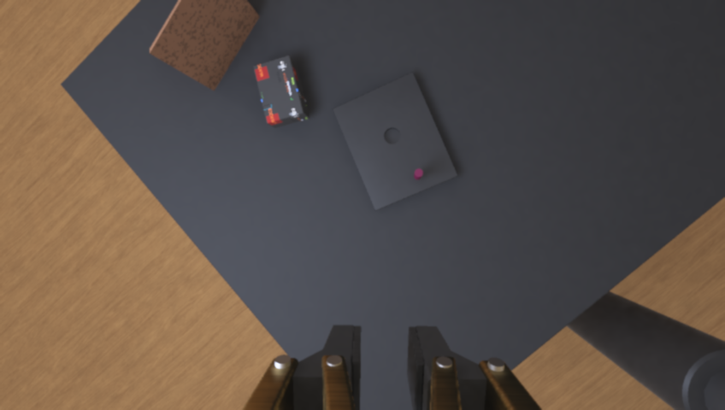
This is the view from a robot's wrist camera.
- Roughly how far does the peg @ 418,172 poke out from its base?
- 4 cm
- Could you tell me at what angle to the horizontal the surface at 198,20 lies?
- 90°
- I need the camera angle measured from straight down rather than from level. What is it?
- 7°
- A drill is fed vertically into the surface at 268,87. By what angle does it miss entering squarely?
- 0°
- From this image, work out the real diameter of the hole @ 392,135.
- 2 cm
